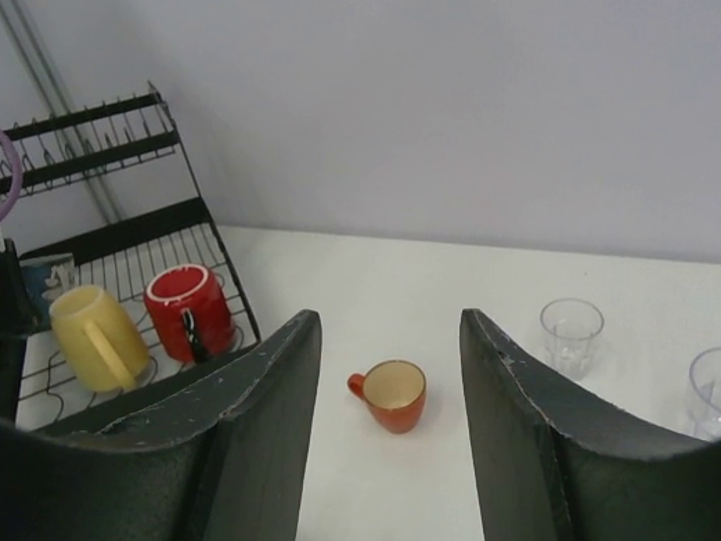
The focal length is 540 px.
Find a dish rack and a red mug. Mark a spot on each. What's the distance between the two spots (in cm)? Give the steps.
Dish rack: pixel (35, 392), depth: about 64.2 cm
Red mug: pixel (186, 302), depth: about 60.0 cm
Offset in the image plane: about 23.0 cm
Depth offset = 64.2 - 60.0 = 4.2 cm
Distance = sqrt(offset in the image plane^2 + depth offset^2) = sqrt(23.0^2 + 4.2^2) = 23.4 cm
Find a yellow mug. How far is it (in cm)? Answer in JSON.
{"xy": [103, 345], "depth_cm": 57.5}
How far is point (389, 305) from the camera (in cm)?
72.3
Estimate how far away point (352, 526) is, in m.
0.479
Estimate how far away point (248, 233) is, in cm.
92.0
